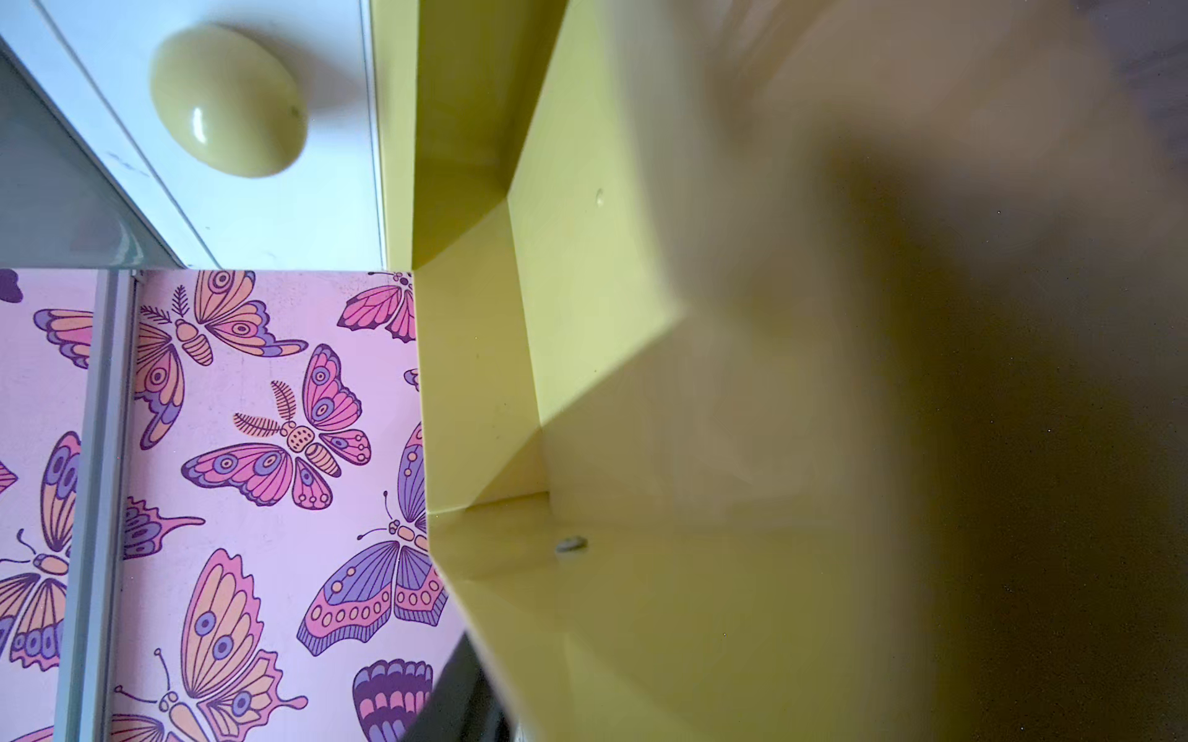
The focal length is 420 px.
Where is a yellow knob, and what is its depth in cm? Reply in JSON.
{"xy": [229, 104], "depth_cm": 9.0}
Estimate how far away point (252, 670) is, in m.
0.48
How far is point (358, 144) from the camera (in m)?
0.13
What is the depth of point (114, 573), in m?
0.46
